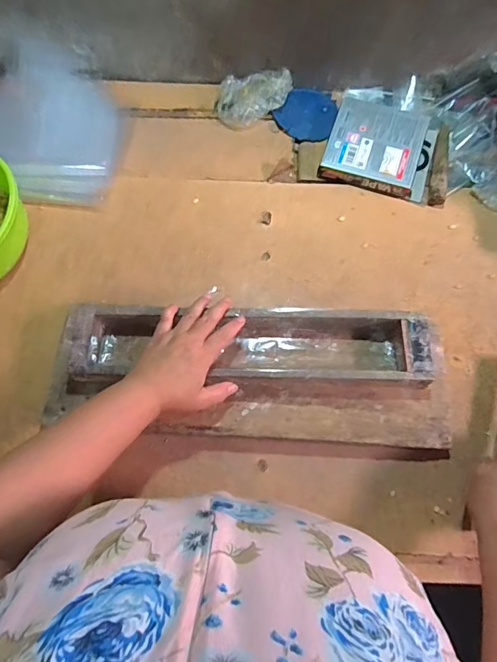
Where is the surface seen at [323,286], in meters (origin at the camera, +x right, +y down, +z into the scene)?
(0.106, -0.063, 0.602)

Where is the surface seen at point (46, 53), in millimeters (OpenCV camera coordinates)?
(-324, -445, 683)

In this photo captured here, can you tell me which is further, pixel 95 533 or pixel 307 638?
pixel 95 533

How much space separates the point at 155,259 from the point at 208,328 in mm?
160

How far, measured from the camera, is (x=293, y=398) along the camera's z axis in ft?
1.694

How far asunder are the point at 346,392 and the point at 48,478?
333 millimetres

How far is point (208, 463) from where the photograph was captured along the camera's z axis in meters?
0.523

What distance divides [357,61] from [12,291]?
2.011 ft

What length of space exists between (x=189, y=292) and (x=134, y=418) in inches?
8.53

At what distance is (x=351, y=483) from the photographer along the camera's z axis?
1.679 feet

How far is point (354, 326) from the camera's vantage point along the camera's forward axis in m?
0.538

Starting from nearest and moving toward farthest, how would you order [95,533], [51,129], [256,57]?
[95,533], [256,57], [51,129]

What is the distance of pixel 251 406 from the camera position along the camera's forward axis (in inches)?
20.28

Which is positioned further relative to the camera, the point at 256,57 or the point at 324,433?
the point at 256,57

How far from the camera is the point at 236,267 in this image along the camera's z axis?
1.989 feet

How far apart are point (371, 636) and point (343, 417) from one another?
0.294 metres

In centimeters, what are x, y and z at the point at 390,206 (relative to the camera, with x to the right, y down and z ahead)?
(21.3, -18.7, 64.0)

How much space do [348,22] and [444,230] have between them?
0.324 m

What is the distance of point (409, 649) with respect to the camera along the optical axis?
0.228 meters

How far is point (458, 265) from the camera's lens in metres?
0.604

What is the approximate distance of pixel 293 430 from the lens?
0.505 metres

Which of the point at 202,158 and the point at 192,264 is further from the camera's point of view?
the point at 202,158

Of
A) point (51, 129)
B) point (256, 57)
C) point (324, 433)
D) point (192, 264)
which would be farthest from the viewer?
point (51, 129)
